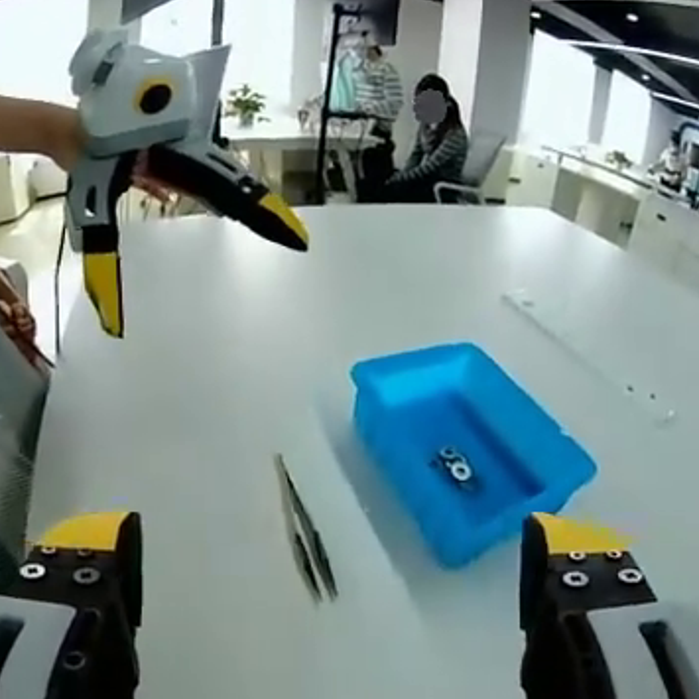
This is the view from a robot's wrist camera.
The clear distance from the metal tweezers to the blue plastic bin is 5.8 centimeters.
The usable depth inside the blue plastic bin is 5.1 centimeters.
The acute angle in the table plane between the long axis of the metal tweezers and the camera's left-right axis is 69 deg.
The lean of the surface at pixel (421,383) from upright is 9 deg.
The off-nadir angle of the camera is 55 deg.
